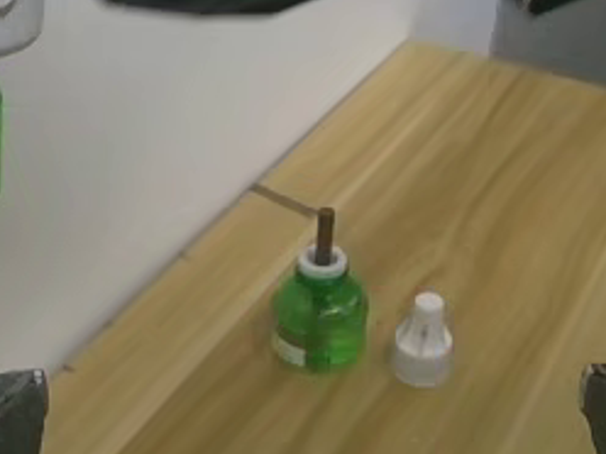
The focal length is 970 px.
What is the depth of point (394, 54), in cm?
65.9
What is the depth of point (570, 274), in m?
0.48
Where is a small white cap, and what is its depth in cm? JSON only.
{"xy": [423, 342], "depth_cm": 42.0}
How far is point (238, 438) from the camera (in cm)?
41.0
